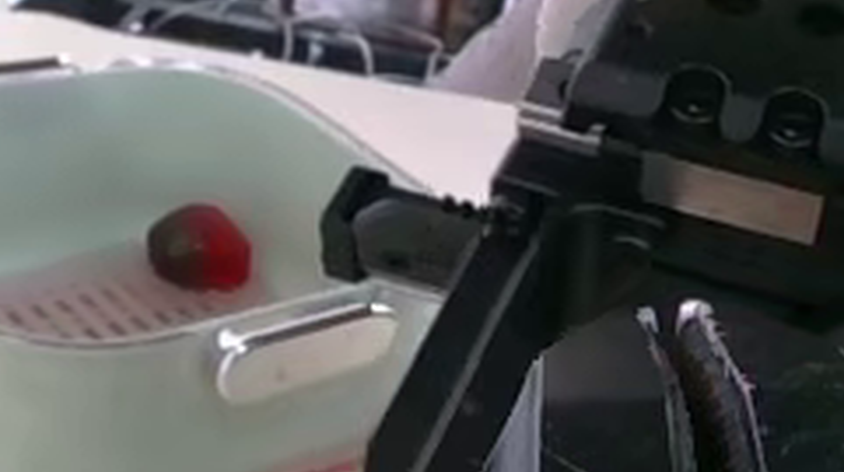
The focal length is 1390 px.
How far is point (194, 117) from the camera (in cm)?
45.5
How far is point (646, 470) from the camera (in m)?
0.069
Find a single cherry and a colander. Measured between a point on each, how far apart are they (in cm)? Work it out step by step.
Single cherry: pixel (201, 242), depth: about 43.7 cm
Colander: pixel (15, 159), depth: about 42.9 cm
Gap across the image: about 6.2 cm
Depth gap = 43.7 - 42.9 = 0.8 cm
Total distance = sqrt(gap across the image^2 + depth gap^2) = sqrt(6.2^2 + 0.8^2) = 6.3 cm
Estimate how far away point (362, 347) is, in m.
0.348
